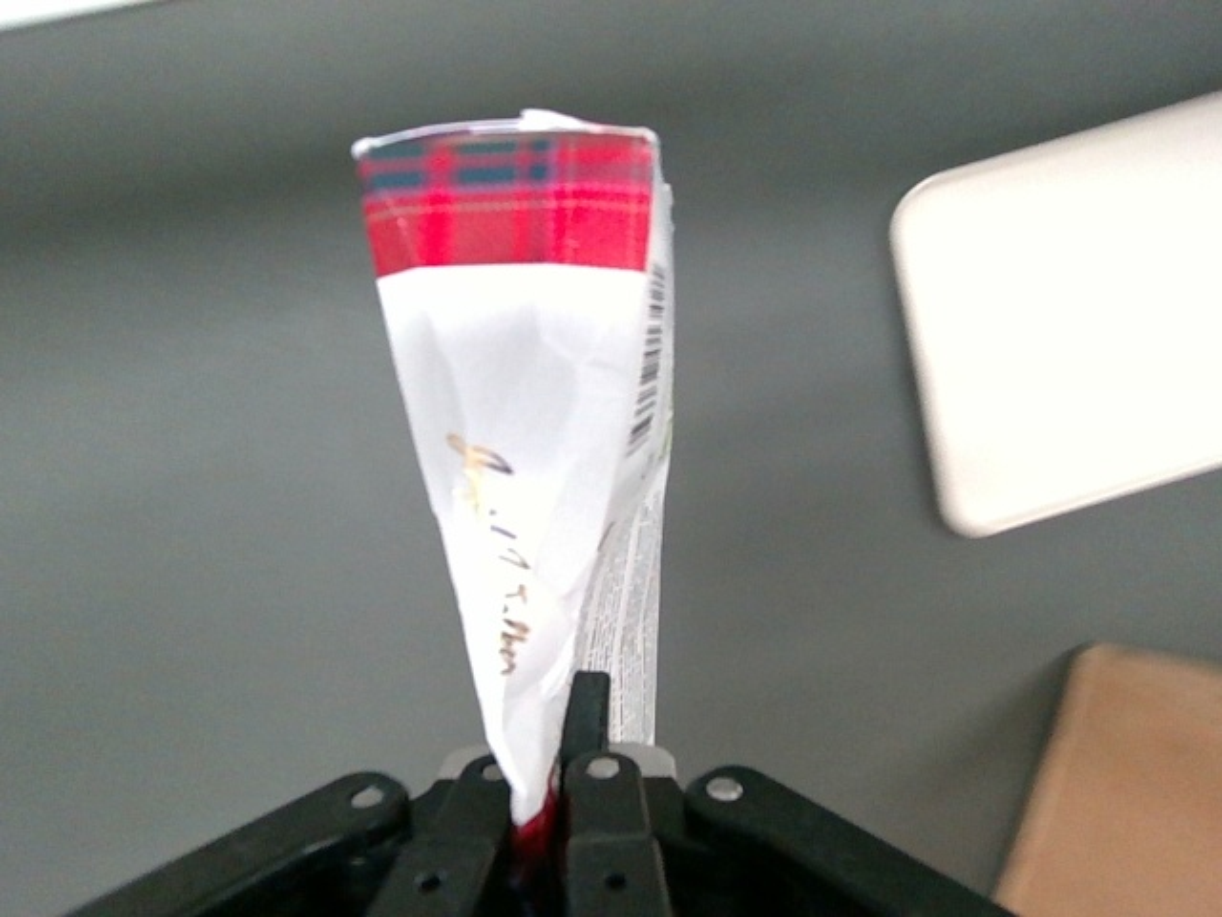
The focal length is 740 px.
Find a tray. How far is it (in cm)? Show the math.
Position in the image: (1070, 323)
Edges: (1050, 142), (1115, 497)
Apparent span = sqrt((1115 - 1050)^2 + (497 - 142)^2) = 361 px
True span ≈ 26.6 cm
Distance = focal length * true span / apparent span = 740 * 26.6 / 361 = 54.5 cm
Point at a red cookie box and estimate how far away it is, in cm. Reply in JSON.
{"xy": [545, 421], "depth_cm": 10.0}
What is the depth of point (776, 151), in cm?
49.7
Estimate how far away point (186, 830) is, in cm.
54.9
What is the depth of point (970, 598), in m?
0.570
